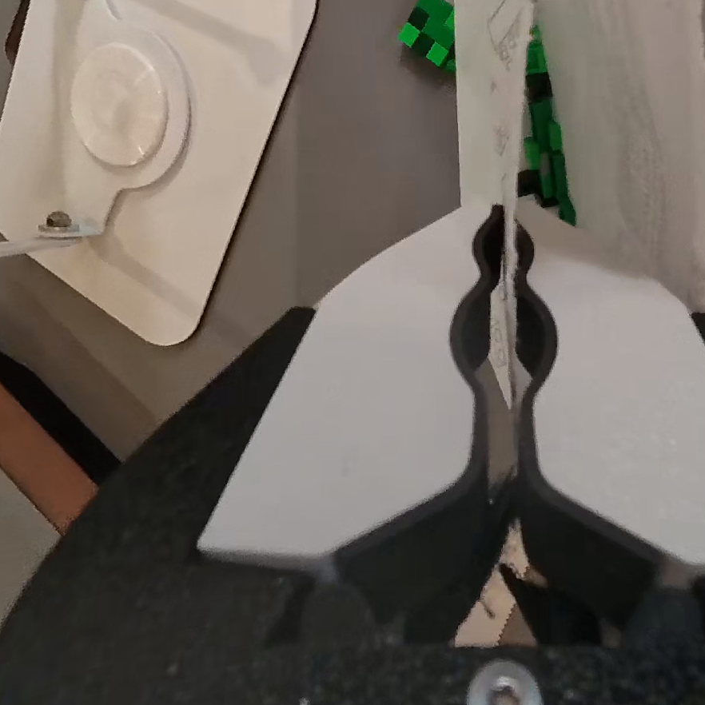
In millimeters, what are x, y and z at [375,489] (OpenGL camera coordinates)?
(4, -14, -74)

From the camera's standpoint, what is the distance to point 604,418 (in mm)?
76

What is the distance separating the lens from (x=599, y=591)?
2.81 inches

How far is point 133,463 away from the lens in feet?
0.273

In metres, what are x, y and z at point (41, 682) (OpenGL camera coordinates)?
(-0.024, -0.026, -0.066)

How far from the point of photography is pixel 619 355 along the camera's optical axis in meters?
0.083

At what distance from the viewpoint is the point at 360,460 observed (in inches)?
3.04

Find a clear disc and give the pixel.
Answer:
(146,85)

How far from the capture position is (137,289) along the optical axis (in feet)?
1.286

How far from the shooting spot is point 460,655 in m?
0.056

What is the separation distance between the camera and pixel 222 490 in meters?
0.078
